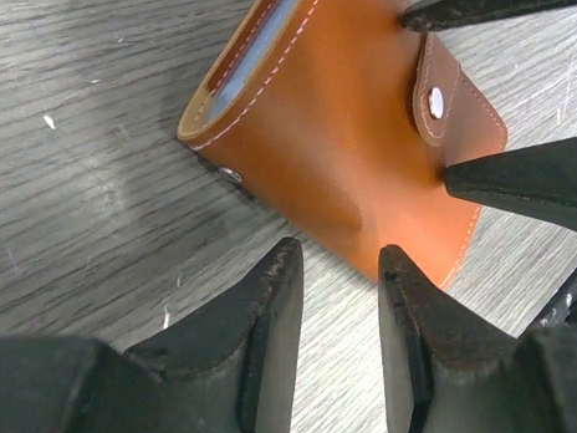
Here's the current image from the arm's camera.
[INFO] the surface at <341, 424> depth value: 19 centimetres
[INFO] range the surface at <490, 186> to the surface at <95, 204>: 10 centimetres
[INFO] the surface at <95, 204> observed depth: 13 centimetres
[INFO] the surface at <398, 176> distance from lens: 16 centimetres
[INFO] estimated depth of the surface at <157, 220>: 14 centimetres
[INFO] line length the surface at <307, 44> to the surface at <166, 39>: 4 centimetres
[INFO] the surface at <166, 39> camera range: 13 centimetres
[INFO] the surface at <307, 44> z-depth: 13 centimetres
